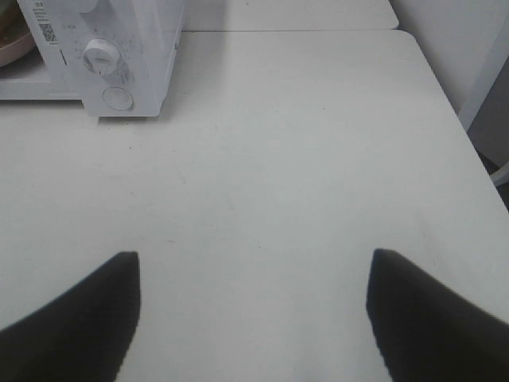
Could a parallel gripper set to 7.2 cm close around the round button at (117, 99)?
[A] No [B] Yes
B
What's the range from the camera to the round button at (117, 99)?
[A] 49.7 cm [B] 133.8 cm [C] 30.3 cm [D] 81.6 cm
A
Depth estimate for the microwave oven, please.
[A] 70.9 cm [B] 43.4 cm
B
